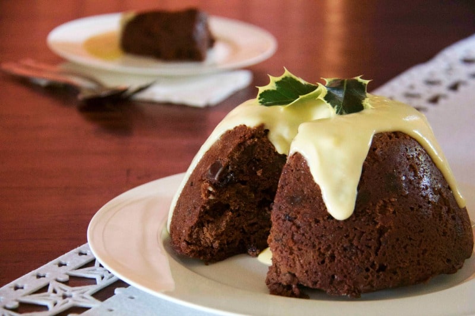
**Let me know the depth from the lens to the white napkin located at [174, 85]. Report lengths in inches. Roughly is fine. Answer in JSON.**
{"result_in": 35}

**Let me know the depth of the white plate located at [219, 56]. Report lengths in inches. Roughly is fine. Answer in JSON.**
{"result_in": 38}

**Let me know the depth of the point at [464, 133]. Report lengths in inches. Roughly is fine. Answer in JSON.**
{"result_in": 31}

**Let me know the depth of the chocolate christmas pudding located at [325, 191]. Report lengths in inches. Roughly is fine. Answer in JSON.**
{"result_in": 21}

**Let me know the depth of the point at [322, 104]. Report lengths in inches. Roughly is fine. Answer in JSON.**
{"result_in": 22}

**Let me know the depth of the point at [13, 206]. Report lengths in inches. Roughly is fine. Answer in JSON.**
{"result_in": 25}

